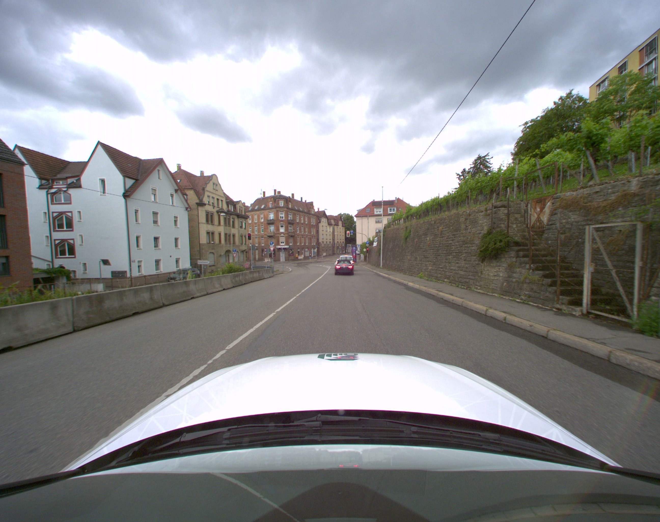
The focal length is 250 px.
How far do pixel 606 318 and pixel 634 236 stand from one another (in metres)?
1.82

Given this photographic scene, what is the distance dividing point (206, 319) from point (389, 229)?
27.9 m

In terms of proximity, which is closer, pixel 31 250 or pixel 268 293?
pixel 268 293

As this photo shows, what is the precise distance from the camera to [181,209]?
1357 inches

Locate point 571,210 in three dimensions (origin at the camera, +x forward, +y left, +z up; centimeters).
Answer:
(730, -700, 142)

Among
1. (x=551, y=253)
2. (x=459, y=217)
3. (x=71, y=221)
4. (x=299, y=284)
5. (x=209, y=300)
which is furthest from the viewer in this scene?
(x=71, y=221)

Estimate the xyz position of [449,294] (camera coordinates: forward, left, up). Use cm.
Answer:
(927, -432, -128)

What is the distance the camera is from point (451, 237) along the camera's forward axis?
12.9 metres

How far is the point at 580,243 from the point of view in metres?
6.87

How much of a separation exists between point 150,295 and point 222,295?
289 cm

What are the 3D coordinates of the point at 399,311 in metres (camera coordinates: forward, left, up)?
(7.07, -1.87, -1.46)

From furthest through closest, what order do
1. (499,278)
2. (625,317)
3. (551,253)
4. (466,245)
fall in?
(466,245) → (499,278) → (551,253) → (625,317)

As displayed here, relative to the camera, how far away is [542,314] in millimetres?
5754

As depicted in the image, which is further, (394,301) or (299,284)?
(299,284)

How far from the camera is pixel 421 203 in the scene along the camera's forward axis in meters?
22.0

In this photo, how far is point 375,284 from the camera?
14667 millimetres

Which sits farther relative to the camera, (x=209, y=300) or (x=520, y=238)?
(x=209, y=300)

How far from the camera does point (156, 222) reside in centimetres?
3015

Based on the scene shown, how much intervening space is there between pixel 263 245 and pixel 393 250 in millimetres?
55681

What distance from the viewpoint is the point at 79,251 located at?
26165 mm

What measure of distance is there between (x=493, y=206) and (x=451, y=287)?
3.67m

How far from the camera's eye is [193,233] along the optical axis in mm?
39353

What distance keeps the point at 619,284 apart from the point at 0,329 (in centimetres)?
1217
